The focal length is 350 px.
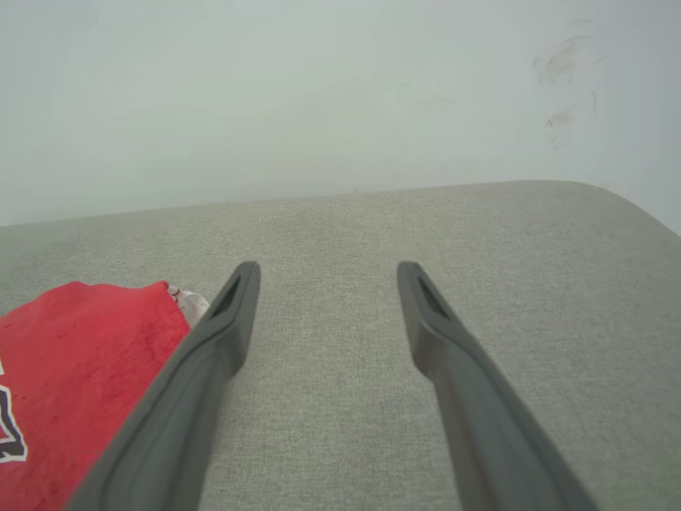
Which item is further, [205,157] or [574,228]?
[205,157]

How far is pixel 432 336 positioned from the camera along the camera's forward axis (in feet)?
0.272

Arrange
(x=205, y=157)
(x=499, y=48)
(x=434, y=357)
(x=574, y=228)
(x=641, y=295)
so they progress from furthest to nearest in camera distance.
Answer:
(x=205, y=157) > (x=499, y=48) > (x=574, y=228) > (x=641, y=295) > (x=434, y=357)

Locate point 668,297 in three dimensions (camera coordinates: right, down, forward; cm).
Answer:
(26.1, 3.4, 27.7)

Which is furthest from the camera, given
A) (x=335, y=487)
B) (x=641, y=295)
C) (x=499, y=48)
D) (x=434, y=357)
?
(x=499, y=48)

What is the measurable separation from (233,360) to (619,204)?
49.8cm

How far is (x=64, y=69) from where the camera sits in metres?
0.539

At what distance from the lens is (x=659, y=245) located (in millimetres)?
338

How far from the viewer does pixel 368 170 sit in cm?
64.3

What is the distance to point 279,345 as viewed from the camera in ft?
0.841

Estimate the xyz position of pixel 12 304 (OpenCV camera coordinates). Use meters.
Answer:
(-0.326, 0.049, 0.318)

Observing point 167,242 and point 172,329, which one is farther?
point 167,242

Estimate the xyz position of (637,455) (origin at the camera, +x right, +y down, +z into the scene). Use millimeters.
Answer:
(163, 110, 189)

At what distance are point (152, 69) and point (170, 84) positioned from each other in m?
0.034

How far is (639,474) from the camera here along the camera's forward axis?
0.598 ft

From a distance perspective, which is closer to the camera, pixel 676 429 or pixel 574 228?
pixel 676 429

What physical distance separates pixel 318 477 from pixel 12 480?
153 mm

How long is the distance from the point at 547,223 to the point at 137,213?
0.516 meters

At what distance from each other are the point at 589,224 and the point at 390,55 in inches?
14.73

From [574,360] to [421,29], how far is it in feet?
1.635

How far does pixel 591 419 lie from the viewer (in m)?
0.206

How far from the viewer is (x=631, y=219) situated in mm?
380

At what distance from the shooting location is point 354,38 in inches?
20.56
